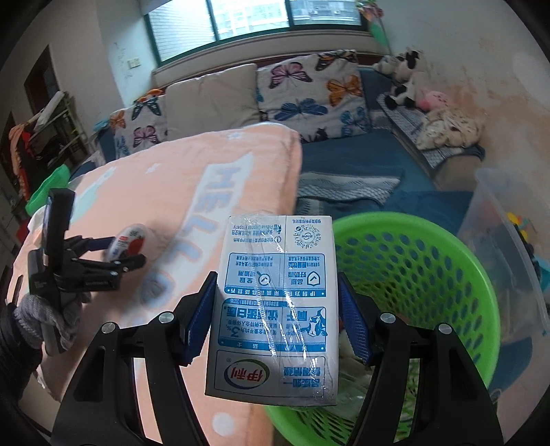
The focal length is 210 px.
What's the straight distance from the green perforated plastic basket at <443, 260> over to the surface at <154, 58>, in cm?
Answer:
~250.3cm
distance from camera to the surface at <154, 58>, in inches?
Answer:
~54.2in
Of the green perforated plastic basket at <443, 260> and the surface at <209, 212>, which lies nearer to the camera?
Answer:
The green perforated plastic basket at <443, 260>
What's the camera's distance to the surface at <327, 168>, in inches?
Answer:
~32.7in
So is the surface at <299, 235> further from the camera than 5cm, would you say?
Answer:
Yes
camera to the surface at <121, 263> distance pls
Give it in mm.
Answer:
~193mm
